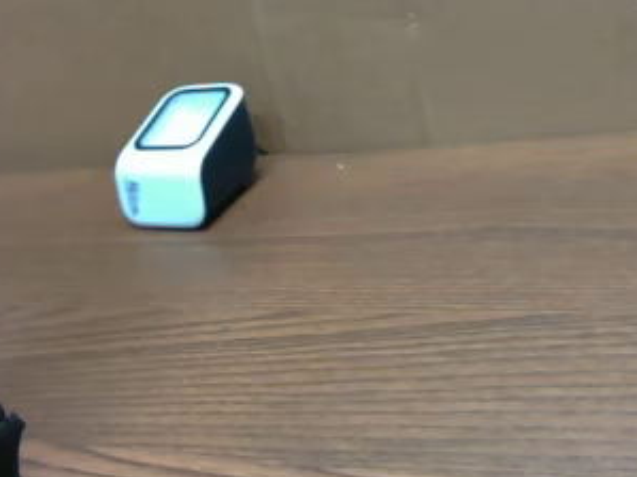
camera range to the spot at pixel (x=292, y=335)	43.4 centimetres
sensor-to-spot at pixel (x=165, y=107) distance	63.5 centimetres
depth to the spot at pixel (x=254, y=454)	35.7 centimetres
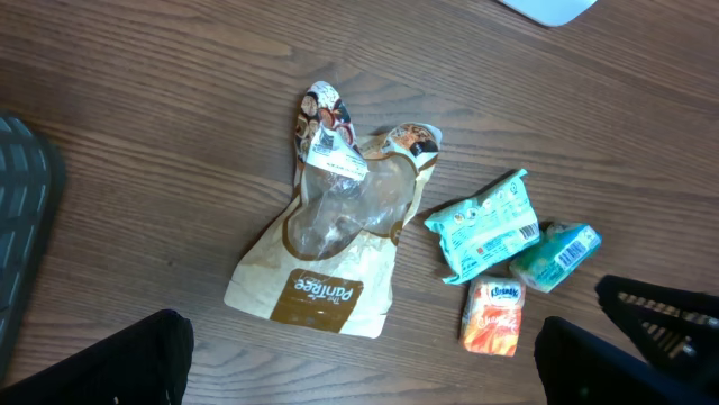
camera range to the spot at pixel (x=619, y=25)	39.0 centimetres
sensor-to-spot at pixel (x=200, y=120) distance	32.4 centimetres
depth to the spot at pixel (x=249, y=190)	33.6 centimetres
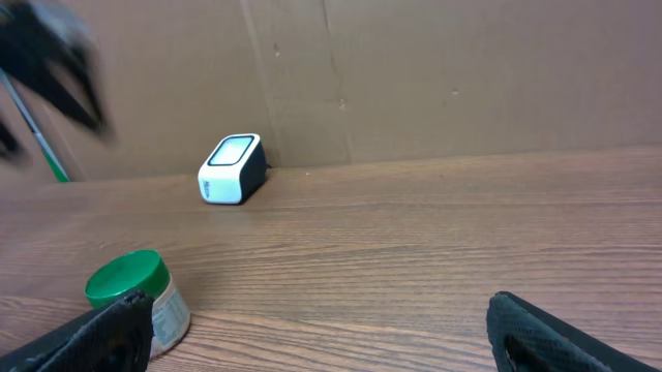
camera range to the spot at pixel (x=572, y=309)	28.3 centimetres
sensor-to-spot at pixel (x=305, y=215) distance	50.8 centimetres
depth to the spot at pixel (x=635, y=52)	45.5 centimetres
